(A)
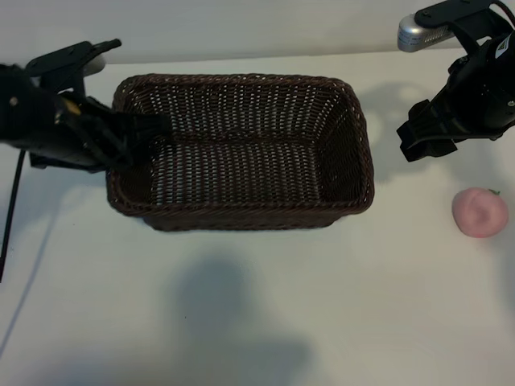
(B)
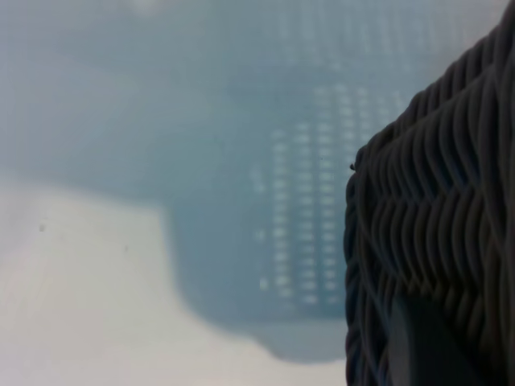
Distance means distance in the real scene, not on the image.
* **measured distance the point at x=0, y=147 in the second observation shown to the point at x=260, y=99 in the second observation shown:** 12.0 cm
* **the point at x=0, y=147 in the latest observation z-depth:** 18.0 cm
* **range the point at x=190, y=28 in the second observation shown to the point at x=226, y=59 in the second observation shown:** 2.3 cm
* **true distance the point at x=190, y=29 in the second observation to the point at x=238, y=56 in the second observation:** 2.6 cm
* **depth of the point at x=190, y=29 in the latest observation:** 20.7 cm
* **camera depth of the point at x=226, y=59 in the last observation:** 21.2 cm
